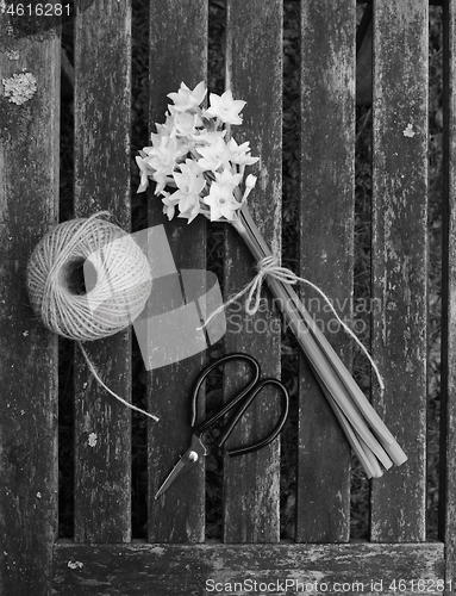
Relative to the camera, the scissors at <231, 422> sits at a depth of 77 cm.
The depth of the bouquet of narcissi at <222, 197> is 74 cm.
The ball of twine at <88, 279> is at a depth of 73 cm.
